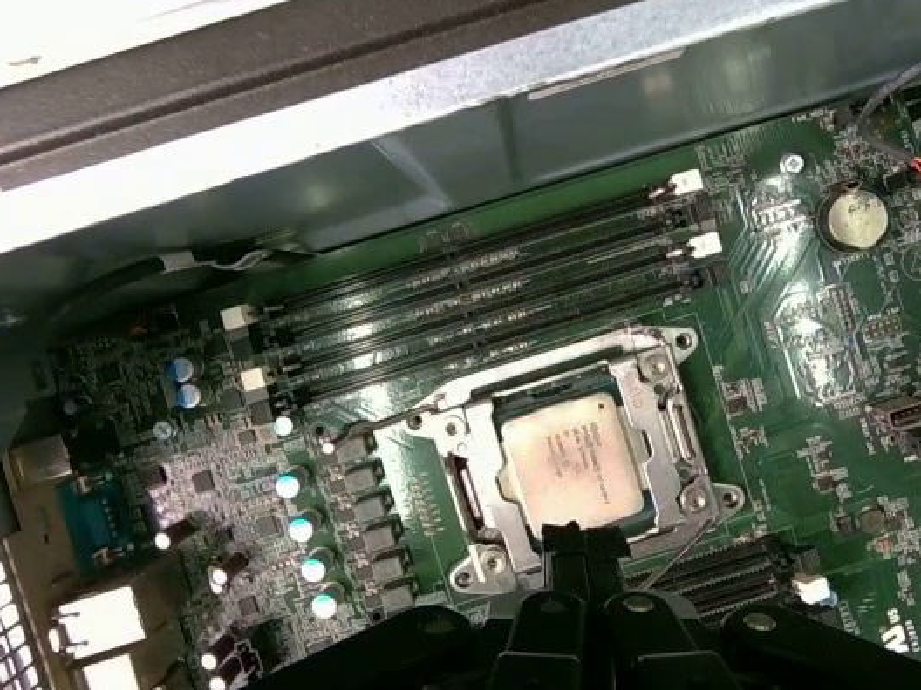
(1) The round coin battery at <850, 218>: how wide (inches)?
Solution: 0.9 in
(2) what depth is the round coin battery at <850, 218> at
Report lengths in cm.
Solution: 22.7 cm
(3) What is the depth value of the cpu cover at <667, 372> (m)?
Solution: 0.226 m
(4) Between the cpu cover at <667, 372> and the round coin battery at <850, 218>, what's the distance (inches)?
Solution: 3.1 in
